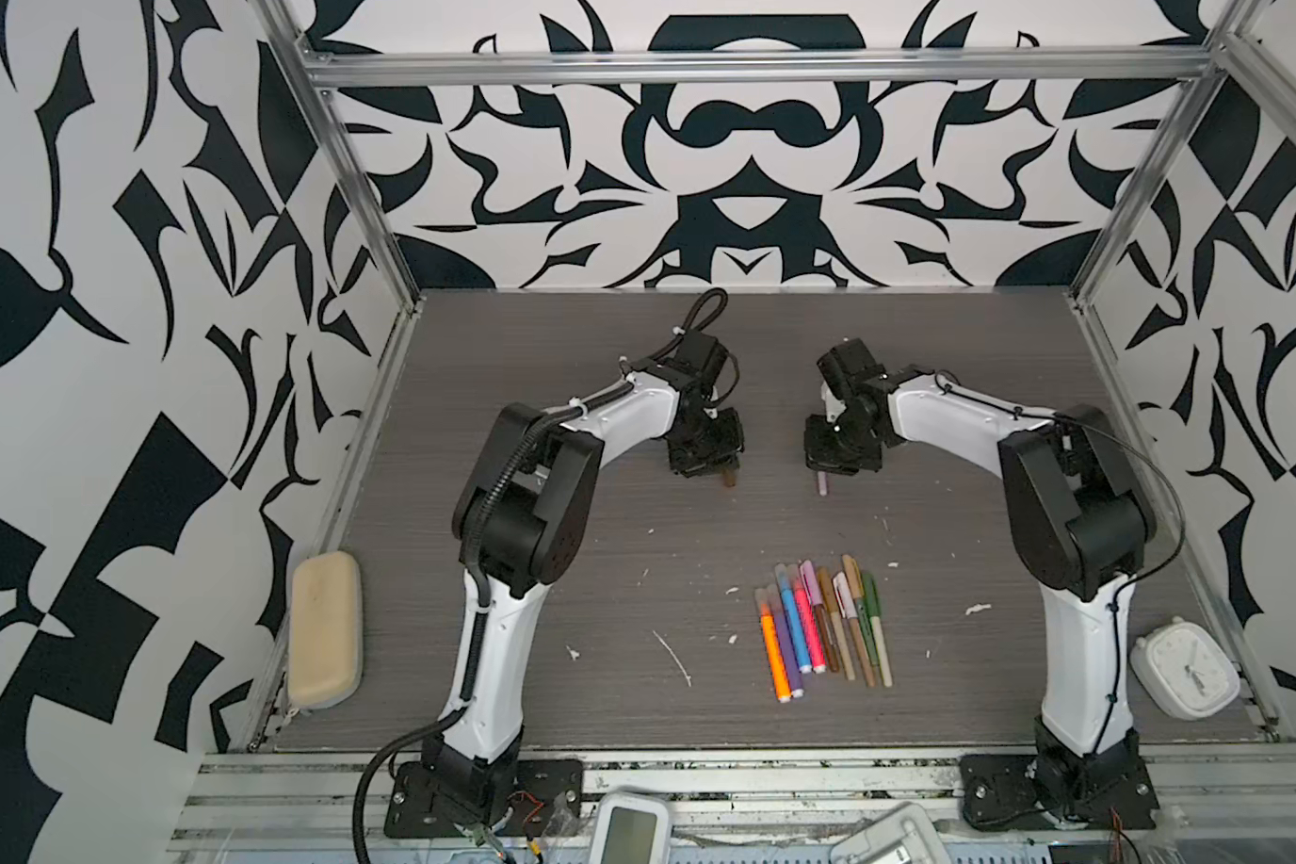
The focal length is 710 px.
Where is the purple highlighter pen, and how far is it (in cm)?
(788, 653), 84.0 cm
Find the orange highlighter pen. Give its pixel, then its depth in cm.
(773, 653), 83.9 cm
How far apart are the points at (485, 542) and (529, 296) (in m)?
0.754
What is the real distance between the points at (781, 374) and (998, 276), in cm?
58.8
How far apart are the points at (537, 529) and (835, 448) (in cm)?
44.6
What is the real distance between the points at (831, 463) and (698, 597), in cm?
23.8
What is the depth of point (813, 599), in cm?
88.5
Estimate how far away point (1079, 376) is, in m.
1.135
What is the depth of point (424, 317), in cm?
120.9
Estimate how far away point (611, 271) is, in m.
1.246
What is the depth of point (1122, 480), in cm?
56.9
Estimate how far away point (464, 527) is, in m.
0.575
